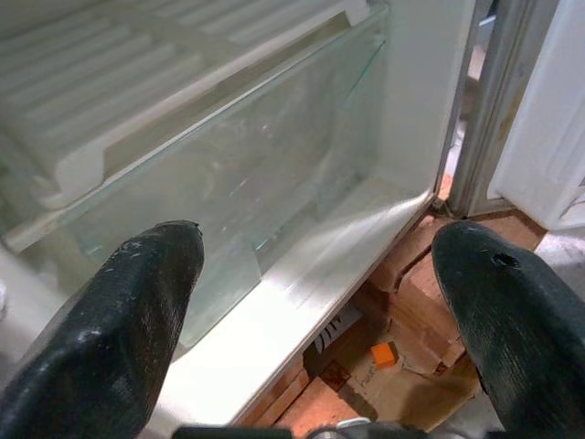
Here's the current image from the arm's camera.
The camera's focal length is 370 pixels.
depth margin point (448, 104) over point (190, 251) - 323 millimeters
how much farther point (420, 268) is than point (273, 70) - 208 millimeters
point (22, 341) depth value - 151 millimeters
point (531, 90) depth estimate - 358 millimeters
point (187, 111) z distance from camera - 254 millimeters
